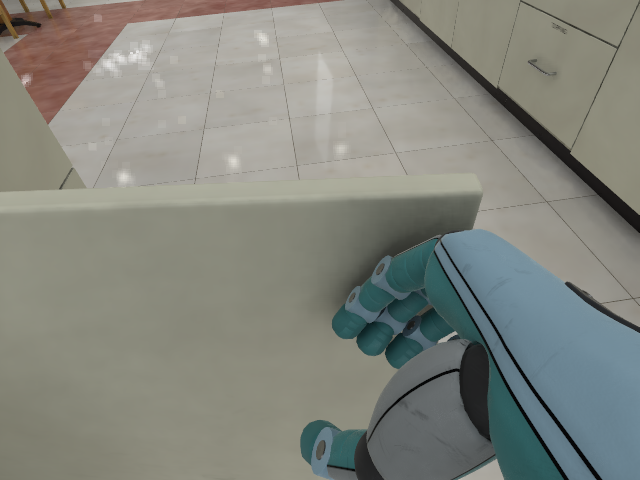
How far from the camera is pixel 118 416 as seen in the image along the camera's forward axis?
35.5cm

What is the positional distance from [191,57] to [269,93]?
3.115 feet

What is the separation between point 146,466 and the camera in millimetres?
473

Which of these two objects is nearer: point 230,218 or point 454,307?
point 454,307

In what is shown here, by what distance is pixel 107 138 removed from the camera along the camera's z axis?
1.977m

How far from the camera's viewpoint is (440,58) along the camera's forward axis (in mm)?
2460

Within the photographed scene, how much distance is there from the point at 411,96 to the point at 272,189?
84.35 inches

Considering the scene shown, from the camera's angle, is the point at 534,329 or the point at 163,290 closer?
the point at 534,329

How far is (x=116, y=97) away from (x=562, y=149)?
244.6 cm

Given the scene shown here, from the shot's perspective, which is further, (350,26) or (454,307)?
(350,26)

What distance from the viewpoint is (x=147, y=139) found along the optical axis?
194.3cm

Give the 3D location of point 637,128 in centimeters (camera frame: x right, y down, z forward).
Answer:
(96.7, -34.0, 115.4)

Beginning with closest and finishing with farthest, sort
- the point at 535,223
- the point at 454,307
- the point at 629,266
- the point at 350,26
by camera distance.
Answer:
the point at 454,307 → the point at 629,266 → the point at 535,223 → the point at 350,26

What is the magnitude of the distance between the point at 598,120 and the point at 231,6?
3.587 metres

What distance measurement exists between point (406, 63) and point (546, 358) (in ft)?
8.795

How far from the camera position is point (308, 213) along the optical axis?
17.3cm

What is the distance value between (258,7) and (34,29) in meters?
2.129

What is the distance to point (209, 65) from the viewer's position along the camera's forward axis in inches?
103.60

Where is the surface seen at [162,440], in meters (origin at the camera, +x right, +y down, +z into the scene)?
(-0.167, 0.212, 0.401)

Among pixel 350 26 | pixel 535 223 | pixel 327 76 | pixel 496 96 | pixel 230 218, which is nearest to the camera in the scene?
pixel 230 218

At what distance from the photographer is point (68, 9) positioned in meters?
4.076

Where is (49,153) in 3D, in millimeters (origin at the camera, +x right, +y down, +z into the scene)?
(-575, -184, 805)

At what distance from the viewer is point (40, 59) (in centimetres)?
295.2
